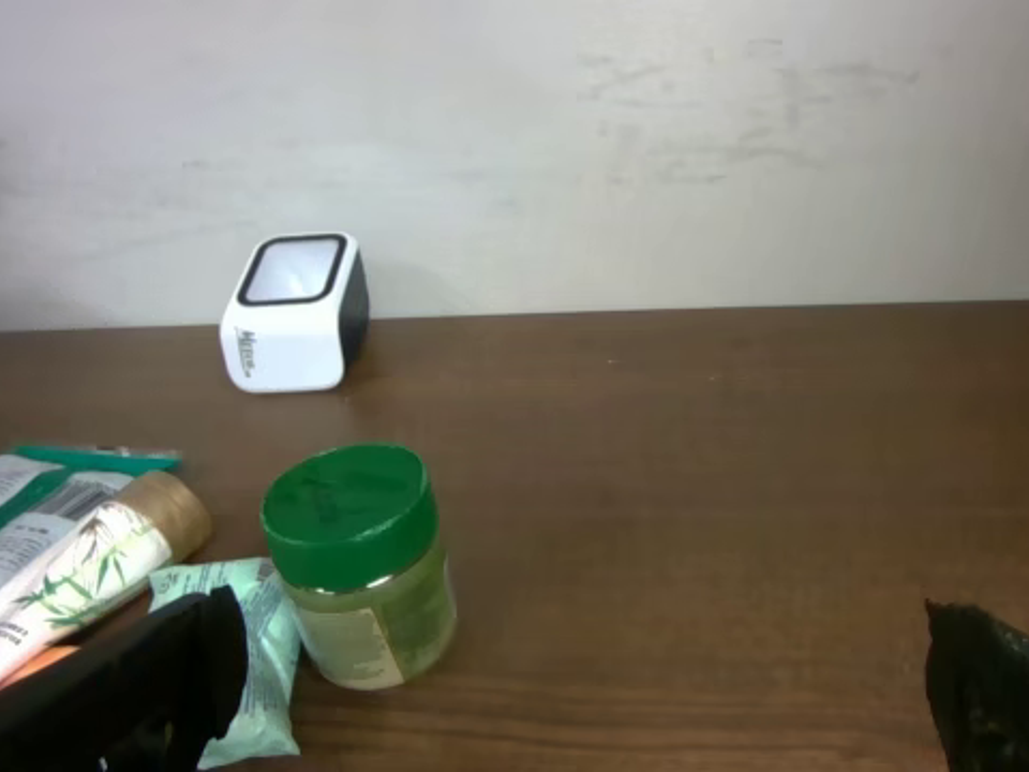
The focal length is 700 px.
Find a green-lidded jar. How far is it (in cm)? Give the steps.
Position in the image: (350, 513)
Edge pixels: (331, 450), (397, 683)
Span in the image = √((397 - 331)² + (683 - 450)²) = 242 px
Actual span ≈ 10.1 cm
Depth = focal length × actual span / span in the image = 700 × 10.1 / 242 = 29.2 cm
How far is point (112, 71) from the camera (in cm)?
56.8
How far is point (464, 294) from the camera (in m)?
0.646
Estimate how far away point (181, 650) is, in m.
0.084
